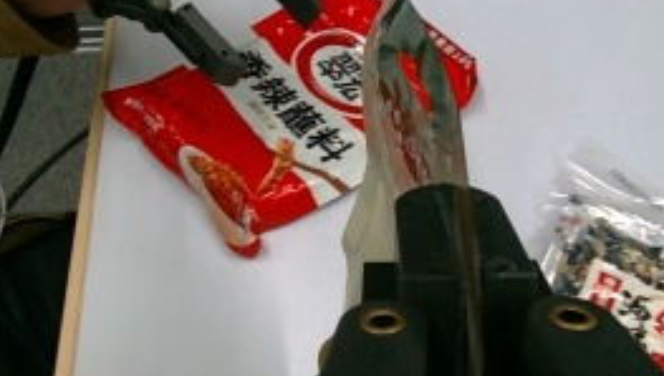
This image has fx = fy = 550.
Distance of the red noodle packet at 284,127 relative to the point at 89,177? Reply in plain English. roughly 12.6 centimeters
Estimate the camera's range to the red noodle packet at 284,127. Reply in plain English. Roughly 36.5 centimeters from the viewpoint.
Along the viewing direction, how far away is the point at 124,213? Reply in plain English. 34.5 centimeters.
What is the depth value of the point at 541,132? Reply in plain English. 37.3 centimeters or so.
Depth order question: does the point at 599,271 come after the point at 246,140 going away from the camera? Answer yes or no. no
